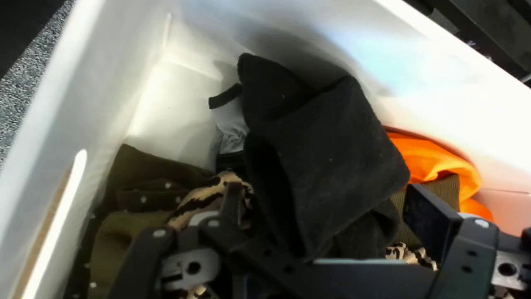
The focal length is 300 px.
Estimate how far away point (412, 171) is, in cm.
22.7
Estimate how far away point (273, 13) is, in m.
0.13
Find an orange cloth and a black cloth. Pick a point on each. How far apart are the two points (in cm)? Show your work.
Orange cloth: pixel (432, 162), depth ≈ 22.5 cm
Black cloth: pixel (321, 153), depth ≈ 14.4 cm
Difference across the image ≈ 9.7 cm
Depth difference = 22.5 - 14.4 = 8.1 cm
Straight-line distance = √(difference across the image² + depth difference²) = √(9.7² + 8.1²) = 12.6 cm
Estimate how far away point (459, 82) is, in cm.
14.6
